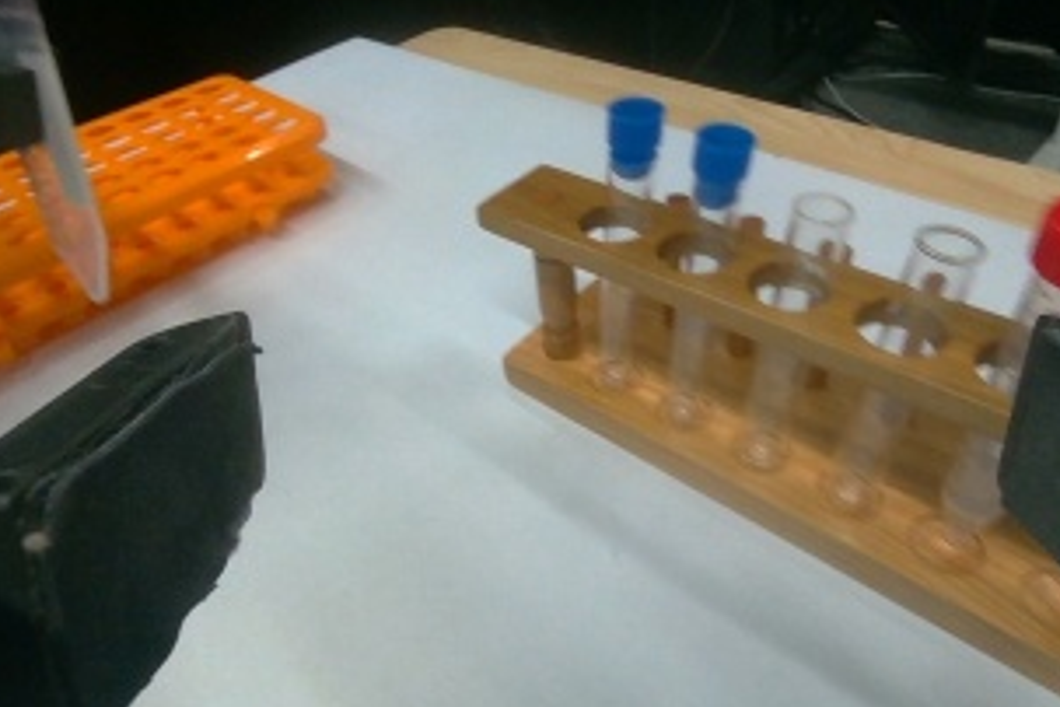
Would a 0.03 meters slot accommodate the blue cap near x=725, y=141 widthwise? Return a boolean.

True

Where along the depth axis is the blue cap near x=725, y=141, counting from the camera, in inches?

About 7.9 inches.

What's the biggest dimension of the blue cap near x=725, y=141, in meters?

About 0.023 meters.

